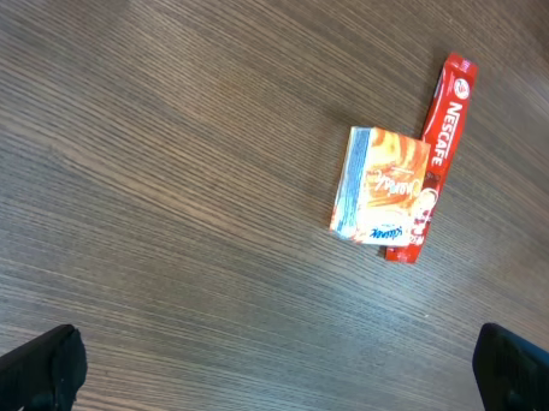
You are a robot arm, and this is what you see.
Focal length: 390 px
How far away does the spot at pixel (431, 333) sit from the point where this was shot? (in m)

0.328 meters.

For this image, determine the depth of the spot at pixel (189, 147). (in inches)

9.1 inches.

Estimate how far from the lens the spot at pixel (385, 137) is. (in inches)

9.7 inches.

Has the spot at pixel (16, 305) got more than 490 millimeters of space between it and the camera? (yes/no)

No.

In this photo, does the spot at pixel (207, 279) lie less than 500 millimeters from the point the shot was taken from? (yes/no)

Yes.

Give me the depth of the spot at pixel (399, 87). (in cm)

27.6 centimeters.

